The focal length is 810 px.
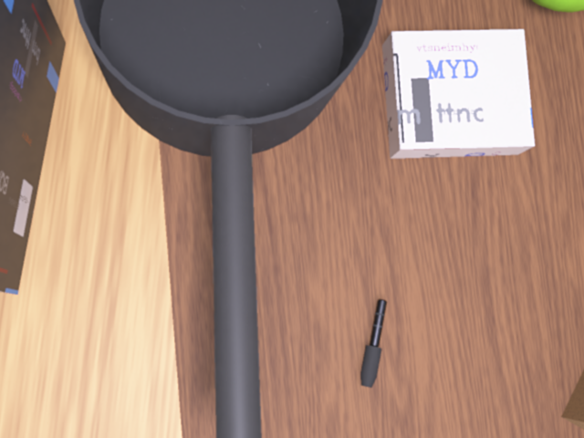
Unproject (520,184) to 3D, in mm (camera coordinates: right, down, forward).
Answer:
(151, -23, 544)

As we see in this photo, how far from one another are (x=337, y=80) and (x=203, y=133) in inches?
3.12

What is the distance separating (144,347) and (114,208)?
89 mm

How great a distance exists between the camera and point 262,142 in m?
0.49

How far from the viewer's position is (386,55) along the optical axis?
21.03 inches

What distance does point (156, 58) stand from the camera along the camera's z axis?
1.710 feet

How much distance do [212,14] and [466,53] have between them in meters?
0.17

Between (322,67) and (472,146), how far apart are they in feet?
0.36

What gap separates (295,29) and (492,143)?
0.15m

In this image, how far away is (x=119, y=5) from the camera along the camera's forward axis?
52.3 centimetres

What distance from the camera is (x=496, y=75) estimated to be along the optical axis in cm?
52.2

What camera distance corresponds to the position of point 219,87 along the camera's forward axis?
0.52 metres

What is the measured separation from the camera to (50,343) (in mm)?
494

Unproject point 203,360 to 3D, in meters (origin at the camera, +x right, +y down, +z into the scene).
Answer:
(-0.055, 0.088, 0.504)

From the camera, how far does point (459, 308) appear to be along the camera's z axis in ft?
1.73

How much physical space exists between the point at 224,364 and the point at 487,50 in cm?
27.1

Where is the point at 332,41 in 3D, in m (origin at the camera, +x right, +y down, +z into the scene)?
(0.027, -0.117, 0.537)

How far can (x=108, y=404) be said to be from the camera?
1.618 feet
